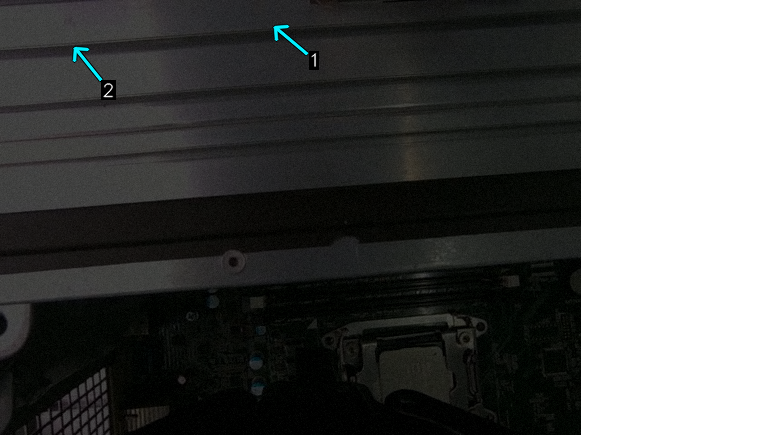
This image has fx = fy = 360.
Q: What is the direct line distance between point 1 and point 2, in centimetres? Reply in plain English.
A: The estimated distance from point 2 to point 1 is 13.9 centimeters.
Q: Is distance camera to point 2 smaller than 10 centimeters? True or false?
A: false
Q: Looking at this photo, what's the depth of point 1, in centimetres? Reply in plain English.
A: The distance between the lens and point 1 is 25.0 centimeters.
